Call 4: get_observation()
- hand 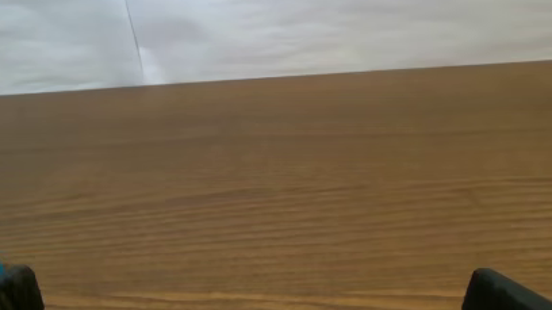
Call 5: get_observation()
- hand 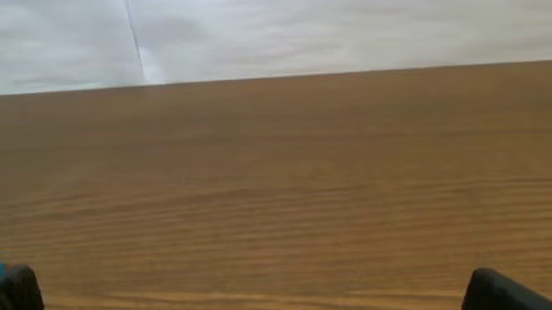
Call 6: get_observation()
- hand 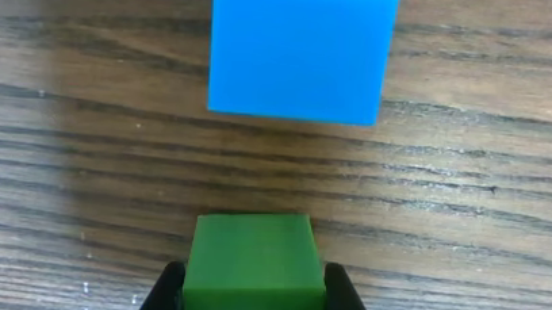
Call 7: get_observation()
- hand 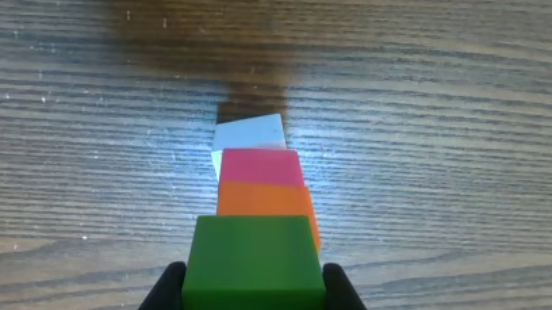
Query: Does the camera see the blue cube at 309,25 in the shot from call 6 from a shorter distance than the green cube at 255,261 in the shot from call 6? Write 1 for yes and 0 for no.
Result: 1
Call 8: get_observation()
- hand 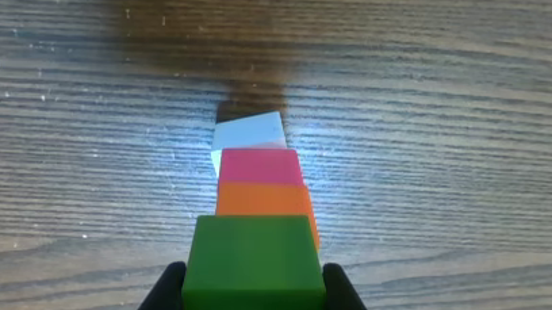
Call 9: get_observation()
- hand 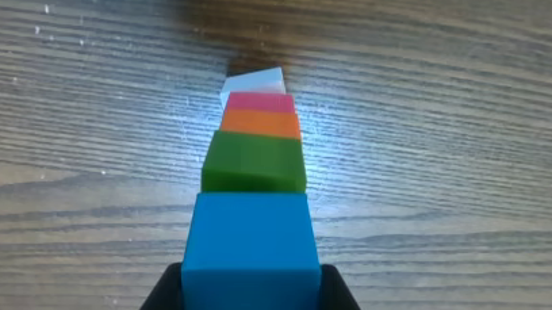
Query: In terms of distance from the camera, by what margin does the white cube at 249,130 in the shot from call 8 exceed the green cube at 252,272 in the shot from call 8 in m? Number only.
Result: 0.082
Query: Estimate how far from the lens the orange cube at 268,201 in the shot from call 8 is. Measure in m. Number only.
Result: 0.118
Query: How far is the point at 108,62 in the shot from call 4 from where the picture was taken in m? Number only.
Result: 0.639
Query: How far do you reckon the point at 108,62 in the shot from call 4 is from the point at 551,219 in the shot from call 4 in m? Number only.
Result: 0.572
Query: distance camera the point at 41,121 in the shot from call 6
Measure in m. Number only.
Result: 0.096
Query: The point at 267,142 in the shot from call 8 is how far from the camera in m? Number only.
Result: 0.157
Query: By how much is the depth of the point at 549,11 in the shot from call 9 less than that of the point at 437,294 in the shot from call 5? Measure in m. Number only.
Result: 0.113
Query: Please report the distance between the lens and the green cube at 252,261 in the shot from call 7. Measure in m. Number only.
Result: 0.090
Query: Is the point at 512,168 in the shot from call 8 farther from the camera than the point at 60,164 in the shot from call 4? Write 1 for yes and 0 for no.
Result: 0
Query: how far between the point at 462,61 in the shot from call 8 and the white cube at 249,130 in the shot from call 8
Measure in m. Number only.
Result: 0.083
